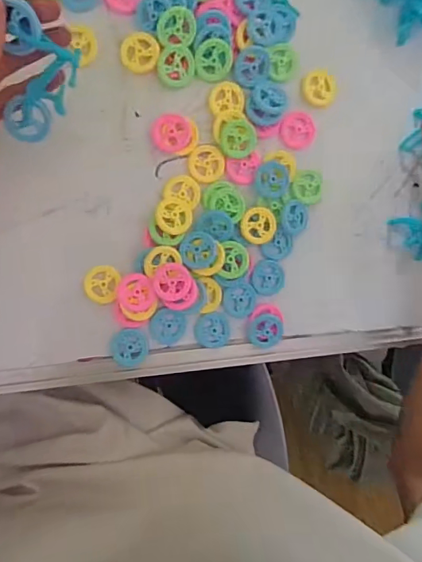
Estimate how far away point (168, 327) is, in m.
0.35
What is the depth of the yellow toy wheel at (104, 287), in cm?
34.3
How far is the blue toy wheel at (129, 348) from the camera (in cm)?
34.8
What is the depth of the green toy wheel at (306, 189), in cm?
36.9
